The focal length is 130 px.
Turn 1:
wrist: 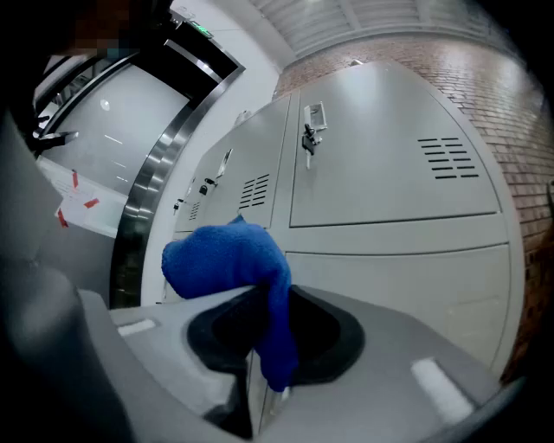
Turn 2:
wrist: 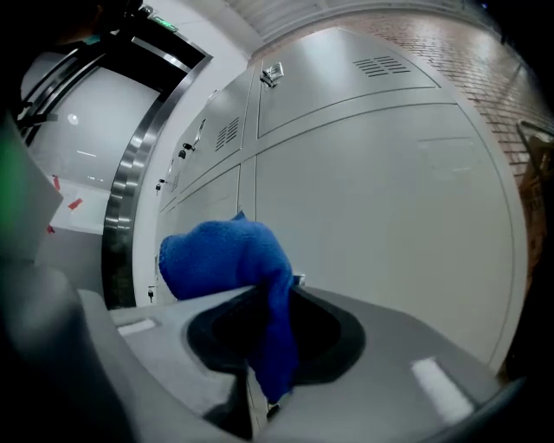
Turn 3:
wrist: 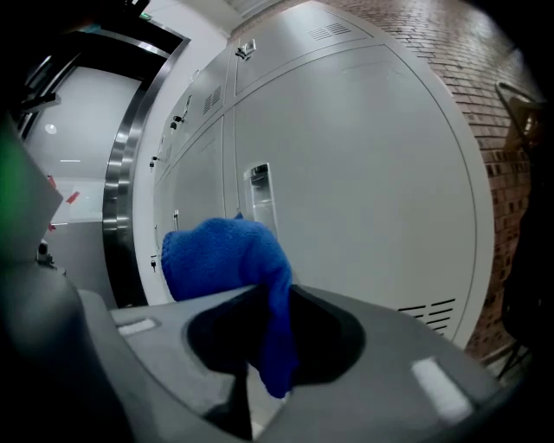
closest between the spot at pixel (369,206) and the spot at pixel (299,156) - the spot at pixel (369,206)
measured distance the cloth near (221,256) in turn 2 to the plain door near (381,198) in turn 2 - 13 cm
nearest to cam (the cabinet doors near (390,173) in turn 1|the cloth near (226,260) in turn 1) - the cloth
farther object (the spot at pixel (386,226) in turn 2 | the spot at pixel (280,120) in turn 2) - the spot at pixel (280,120) in turn 2
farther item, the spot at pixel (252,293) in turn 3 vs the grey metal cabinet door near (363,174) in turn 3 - the grey metal cabinet door near (363,174) in turn 3
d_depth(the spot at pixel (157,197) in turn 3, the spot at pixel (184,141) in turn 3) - 15 cm
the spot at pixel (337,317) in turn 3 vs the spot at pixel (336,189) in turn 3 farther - the spot at pixel (336,189) in turn 3
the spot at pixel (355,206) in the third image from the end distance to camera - 13 cm
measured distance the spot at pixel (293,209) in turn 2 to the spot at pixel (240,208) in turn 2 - 8 cm
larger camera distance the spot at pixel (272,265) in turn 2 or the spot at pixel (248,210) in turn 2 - the spot at pixel (248,210) in turn 2
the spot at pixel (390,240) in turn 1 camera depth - 10 cm
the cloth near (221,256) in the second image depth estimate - 9 cm
